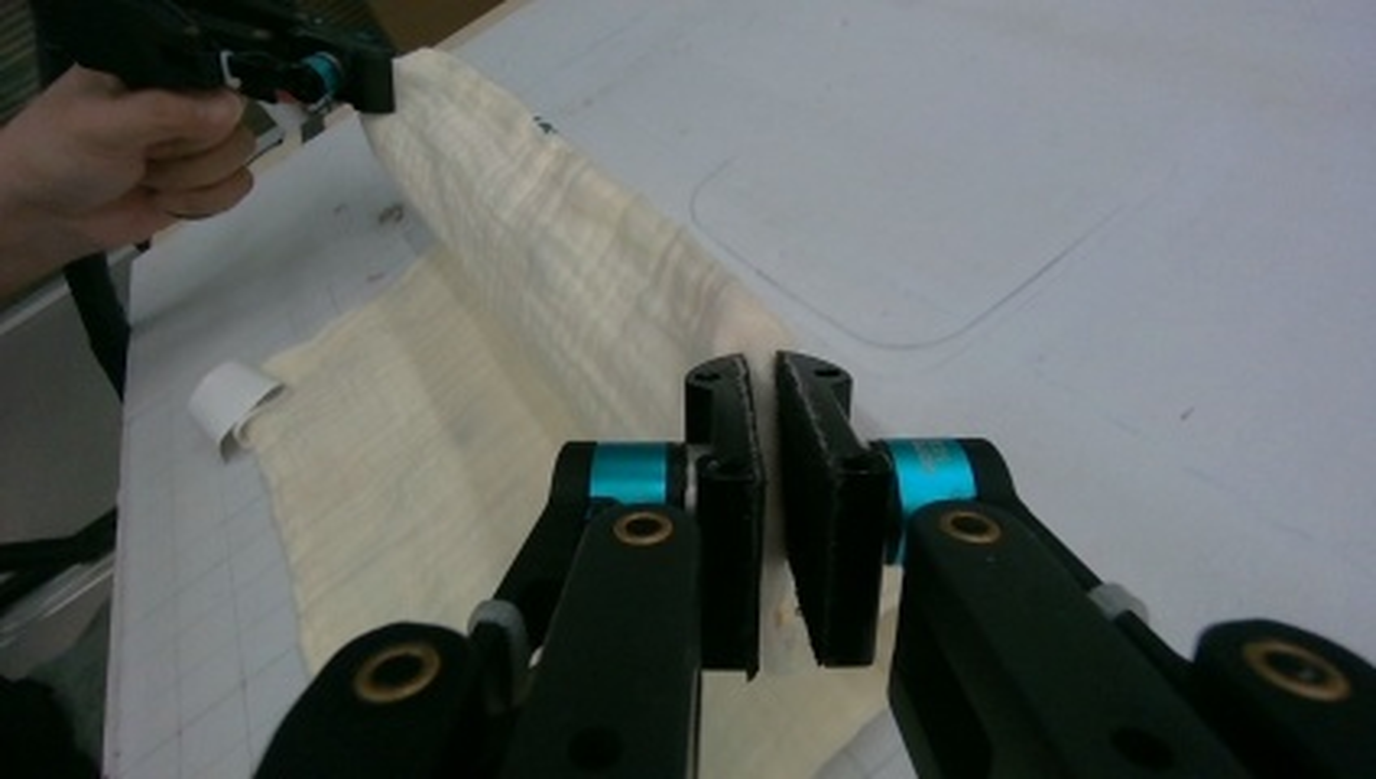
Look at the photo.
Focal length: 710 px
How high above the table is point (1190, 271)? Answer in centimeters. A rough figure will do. 0 cm
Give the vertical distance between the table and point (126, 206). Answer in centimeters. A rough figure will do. 7 cm
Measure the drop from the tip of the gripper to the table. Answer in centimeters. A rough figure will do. 9 cm
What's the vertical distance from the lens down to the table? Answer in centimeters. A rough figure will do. 18 cm
